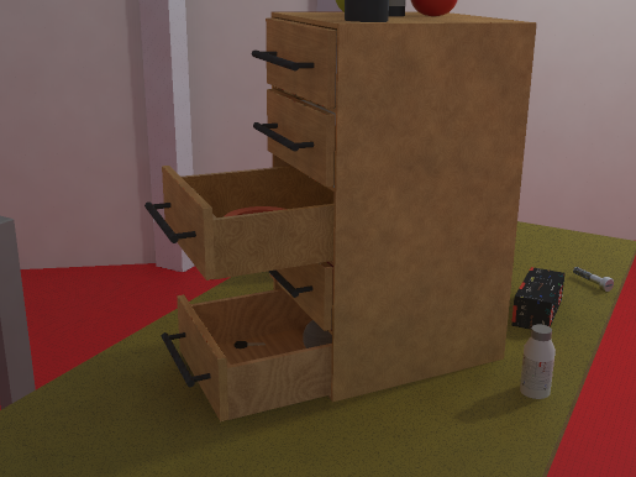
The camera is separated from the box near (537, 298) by 1330 mm.
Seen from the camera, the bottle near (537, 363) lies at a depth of 1110 mm.
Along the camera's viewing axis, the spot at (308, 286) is 1123 mm out.
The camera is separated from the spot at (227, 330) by 1273 mm.
